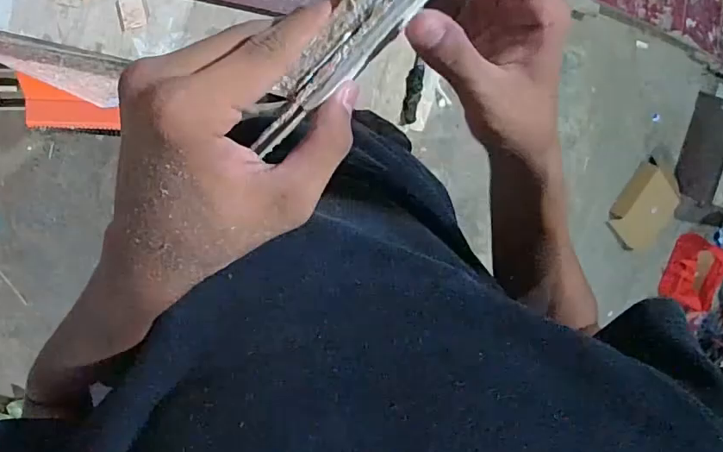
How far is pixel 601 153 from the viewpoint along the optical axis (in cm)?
192.6

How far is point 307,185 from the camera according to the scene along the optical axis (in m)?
0.220

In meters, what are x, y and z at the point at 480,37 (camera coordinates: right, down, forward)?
(0.070, -0.102, 0.280)

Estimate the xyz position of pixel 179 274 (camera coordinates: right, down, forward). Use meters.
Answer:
(-0.079, 0.023, 0.223)

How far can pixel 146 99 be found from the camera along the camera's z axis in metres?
0.173

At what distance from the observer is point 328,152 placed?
0.224 metres

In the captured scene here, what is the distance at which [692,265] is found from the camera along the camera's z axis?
230.7 centimetres

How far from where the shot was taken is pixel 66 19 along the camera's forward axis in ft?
1.872

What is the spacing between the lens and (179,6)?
61.9cm

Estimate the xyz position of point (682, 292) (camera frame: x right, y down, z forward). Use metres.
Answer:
(1.652, 0.406, 2.340)

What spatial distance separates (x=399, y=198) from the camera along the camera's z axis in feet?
1.362

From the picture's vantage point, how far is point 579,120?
1.822 metres
